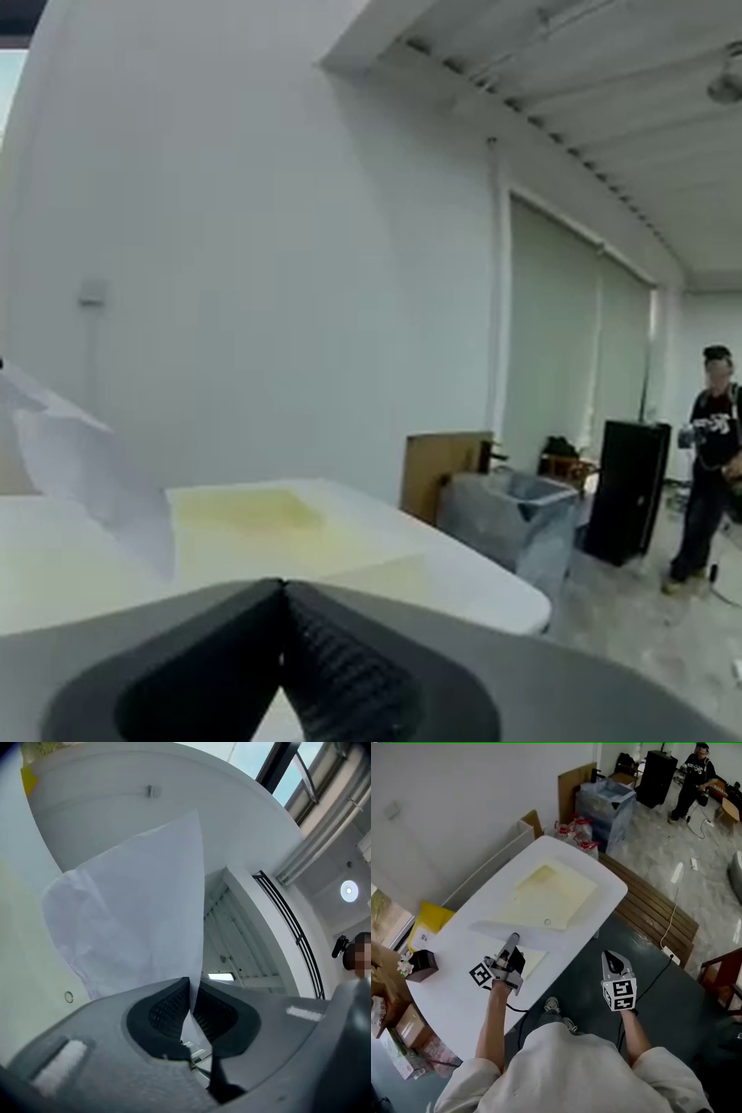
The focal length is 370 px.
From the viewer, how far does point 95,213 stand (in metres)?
0.96

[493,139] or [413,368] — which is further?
[493,139]

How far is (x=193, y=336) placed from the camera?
117.0 centimetres

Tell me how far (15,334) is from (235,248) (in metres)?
0.80

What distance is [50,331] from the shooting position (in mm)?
895

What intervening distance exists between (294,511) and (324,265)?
1.11 m

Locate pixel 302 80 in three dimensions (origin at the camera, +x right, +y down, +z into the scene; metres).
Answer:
(-0.235, -1.244, 1.367)

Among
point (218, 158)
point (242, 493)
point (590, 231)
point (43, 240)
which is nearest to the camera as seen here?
point (242, 493)

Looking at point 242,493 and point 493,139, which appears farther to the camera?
point 493,139

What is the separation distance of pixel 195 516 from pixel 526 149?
8.593 feet

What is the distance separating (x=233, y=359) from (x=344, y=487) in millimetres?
702

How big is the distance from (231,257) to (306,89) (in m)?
0.84

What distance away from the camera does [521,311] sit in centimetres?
250.5

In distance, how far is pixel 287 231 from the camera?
4.457ft

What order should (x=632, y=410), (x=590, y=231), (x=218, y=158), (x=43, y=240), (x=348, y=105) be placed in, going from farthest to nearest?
(x=632, y=410) → (x=590, y=231) → (x=348, y=105) → (x=218, y=158) → (x=43, y=240)

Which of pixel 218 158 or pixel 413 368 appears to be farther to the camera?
pixel 413 368

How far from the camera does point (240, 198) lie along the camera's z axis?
1.25 meters

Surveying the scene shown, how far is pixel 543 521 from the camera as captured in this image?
4.814ft

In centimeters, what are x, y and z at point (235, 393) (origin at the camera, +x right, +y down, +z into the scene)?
(-48.0, 7.6, 126.3)

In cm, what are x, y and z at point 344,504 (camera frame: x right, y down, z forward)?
(-4.5, 24.9, 66.9)

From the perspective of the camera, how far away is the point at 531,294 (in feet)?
8.46

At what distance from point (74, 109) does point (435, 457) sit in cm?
206.9

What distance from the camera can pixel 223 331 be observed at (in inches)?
48.38
